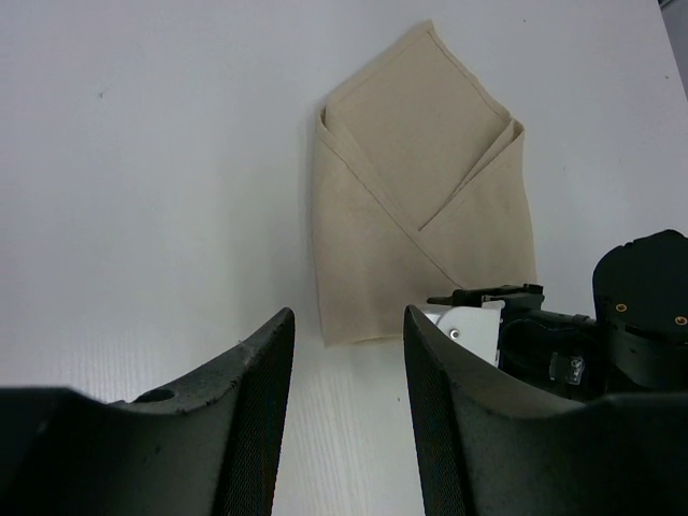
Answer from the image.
In the real scene, the point at (521, 101) and the point at (413, 86) are separated by 0.149 m, point to point.
Comparing how far the point at (287, 362) and the point at (521, 101) are from the camera, the farther is the point at (521, 101).
The picture puts the point at (70, 138) at a depth of 0.326 m.
The extra depth of the point at (303, 352) over the point at (612, 303) is 0.157 m.
Relative to the camera, the point at (413, 86) sits at a depth of 0.450 m.
The actual distance between the point at (287, 362) and the point at (440, 371) is close to 0.059 m.
